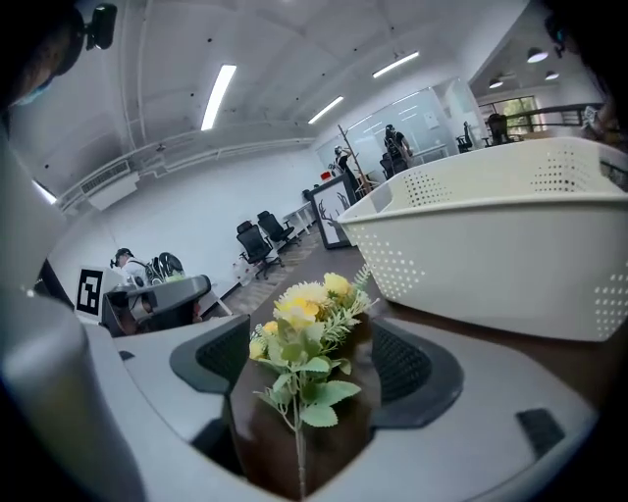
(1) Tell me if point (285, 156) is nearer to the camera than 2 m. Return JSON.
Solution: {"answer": false}
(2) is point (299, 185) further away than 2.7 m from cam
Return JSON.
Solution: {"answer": true}
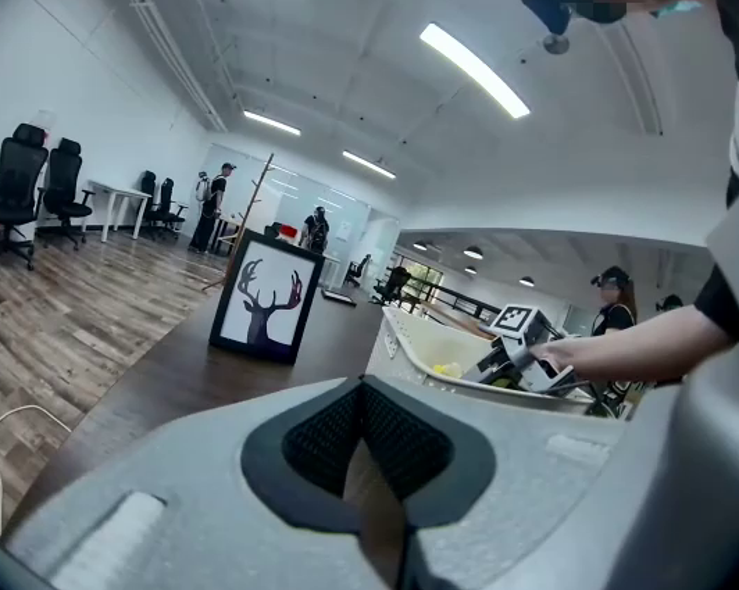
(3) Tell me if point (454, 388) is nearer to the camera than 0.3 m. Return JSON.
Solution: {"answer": true}
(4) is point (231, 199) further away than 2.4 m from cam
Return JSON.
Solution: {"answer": true}
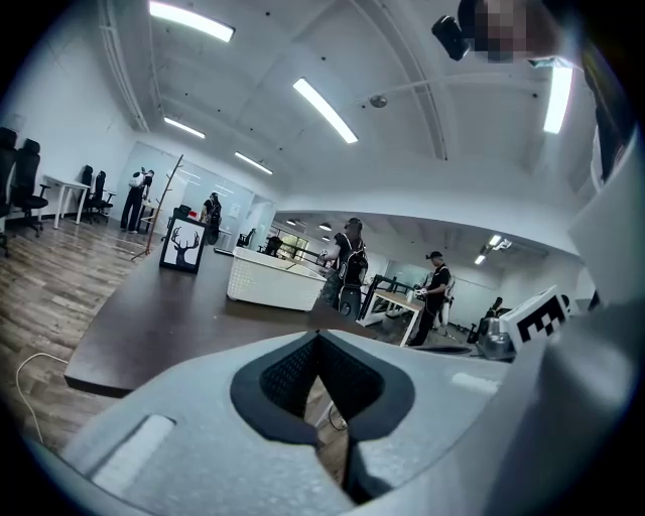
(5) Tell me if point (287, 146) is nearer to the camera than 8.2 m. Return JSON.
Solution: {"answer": true}
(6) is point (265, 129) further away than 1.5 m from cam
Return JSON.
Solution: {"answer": true}
